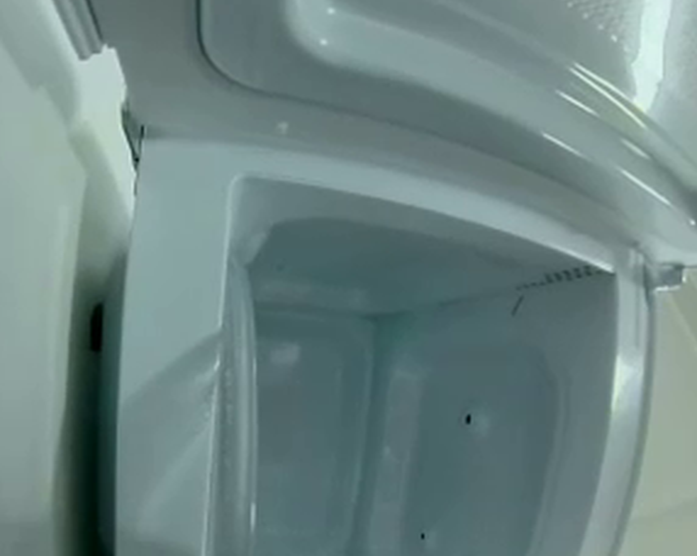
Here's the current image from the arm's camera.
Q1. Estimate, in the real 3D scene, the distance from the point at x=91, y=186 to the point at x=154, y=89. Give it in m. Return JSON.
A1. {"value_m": 0.048}

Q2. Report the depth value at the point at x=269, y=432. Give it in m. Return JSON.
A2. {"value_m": 0.343}

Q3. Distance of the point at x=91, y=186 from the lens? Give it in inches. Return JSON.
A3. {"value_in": 4.1}

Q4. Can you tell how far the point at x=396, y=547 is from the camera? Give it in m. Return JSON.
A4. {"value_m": 0.300}

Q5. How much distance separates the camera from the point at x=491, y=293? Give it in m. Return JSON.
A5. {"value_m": 0.254}

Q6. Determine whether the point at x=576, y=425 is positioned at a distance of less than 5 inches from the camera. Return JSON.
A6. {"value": false}

